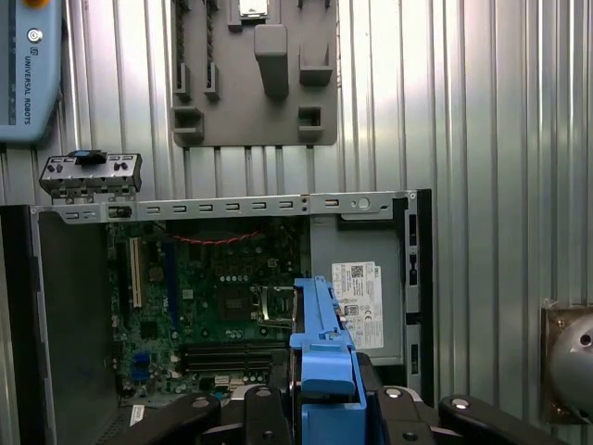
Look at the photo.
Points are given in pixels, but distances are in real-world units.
Query: Give me the direct distance from point (x=212, y=266) to point (x=48, y=191). Round it.
Result: 19 centimetres
Query: Give me the direct distance from point (x=456, y=424) to point (x=48, y=101). Round it.
Result: 52 centimetres
Query: Give me the direct distance from point (x=404, y=393) to point (x=222, y=310). Round it.
Result: 38 centimetres
Query: What's the camera depth reading for point (x=222, y=310)? Round it.
Result: Approximately 46 centimetres.
Query: Distance of point (x=48, y=191) from the lens? Round it.
Result: Around 35 centimetres.
Query: How far into the scene is point (x=404, y=393), counting from the camera? Round it.
Result: Maybe 11 centimetres.
Query: Is point (x=318, y=162) nearer than 30 centimetres to the camera or not? (Y/N)
Result: N
